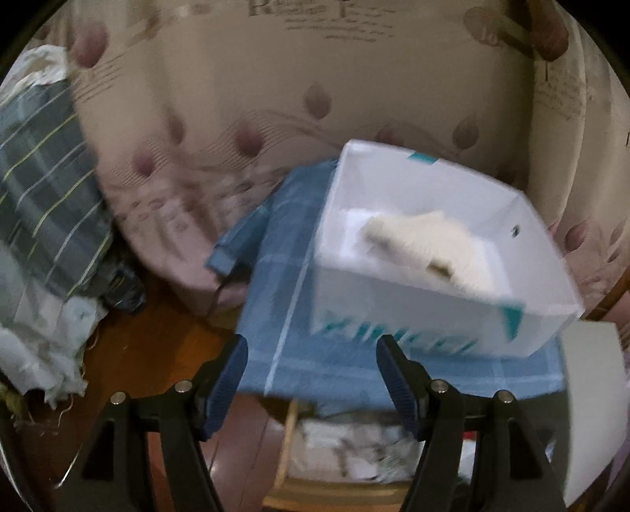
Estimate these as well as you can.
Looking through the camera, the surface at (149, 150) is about 40 centimeters away.
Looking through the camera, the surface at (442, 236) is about 26 centimeters away.
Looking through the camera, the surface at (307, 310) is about 26 centimeters away.
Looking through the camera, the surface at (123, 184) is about 43 centimeters away.
